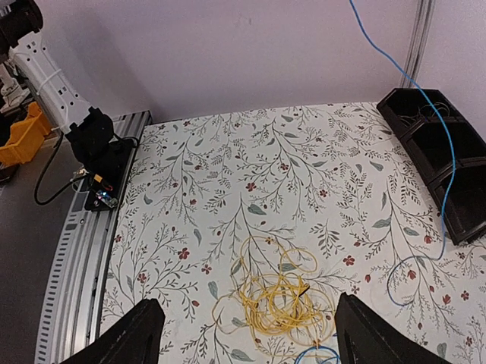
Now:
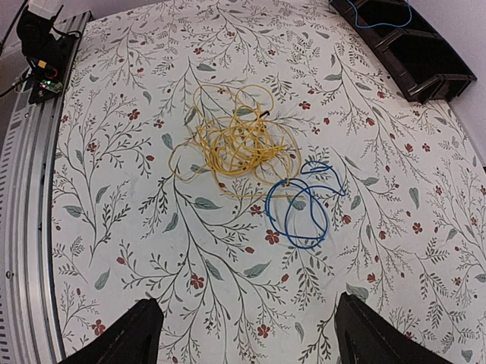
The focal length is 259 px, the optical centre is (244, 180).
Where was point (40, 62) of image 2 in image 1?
[96, 176]
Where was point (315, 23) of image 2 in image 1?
[370, 150]
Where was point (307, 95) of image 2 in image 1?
[352, 248]
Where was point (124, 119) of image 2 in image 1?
[174, 256]
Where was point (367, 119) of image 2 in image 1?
[409, 272]
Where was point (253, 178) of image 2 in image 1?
[287, 337]
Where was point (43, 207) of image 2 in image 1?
[93, 319]
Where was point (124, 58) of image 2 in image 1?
[178, 182]
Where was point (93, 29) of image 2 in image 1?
[150, 136]
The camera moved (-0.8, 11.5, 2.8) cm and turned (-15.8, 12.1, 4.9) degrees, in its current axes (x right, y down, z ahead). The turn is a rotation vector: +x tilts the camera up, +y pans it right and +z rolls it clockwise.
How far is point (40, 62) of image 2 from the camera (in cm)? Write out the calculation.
Match in image 1: (96, 176)
Lens distortion: too large to triangulate
Depth ≈ 31.7 cm
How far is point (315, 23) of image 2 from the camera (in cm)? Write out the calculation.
Match in image 1: (370, 150)
Lens distortion: too large to triangulate
Depth ≈ 46.2 cm
